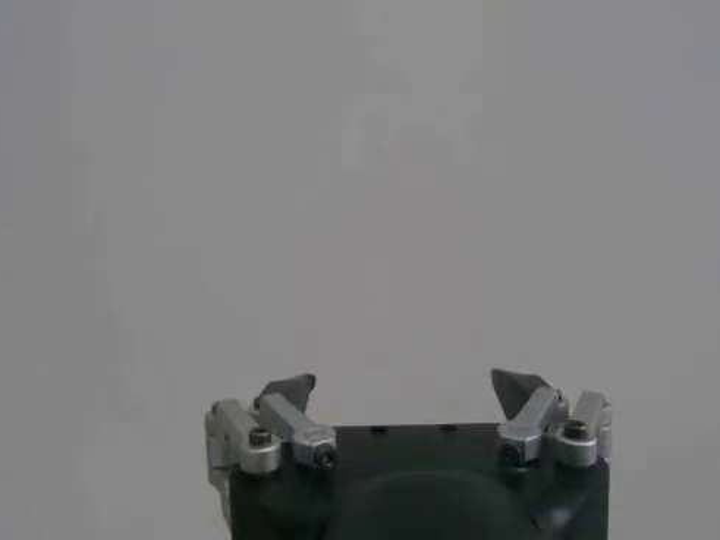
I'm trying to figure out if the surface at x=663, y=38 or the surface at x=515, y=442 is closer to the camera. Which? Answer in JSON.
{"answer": "surface at x=515, y=442"}

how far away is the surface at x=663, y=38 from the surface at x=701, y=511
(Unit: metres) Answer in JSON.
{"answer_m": 0.394}

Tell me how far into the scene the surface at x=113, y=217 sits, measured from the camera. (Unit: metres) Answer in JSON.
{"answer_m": 0.432}

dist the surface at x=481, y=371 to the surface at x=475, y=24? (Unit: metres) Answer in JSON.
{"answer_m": 0.305}

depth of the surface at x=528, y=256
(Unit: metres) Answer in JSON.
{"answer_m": 0.415}

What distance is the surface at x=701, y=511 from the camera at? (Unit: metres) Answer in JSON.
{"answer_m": 0.354}

